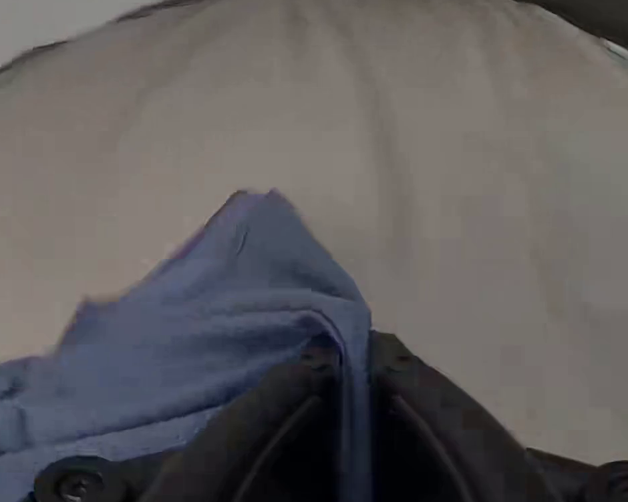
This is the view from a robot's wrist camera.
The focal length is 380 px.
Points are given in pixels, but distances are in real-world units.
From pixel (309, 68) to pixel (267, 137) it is 16.9 centimeters.
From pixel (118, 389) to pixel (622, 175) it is 49.8 centimeters.
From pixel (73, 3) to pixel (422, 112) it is 99.5 centimeters.
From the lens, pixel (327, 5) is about 67.9 centimeters away.
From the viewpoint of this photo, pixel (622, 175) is 31.3 centimeters away.
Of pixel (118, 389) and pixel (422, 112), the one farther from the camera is pixel (422, 112).
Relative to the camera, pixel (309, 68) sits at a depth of 49.6 centimeters.
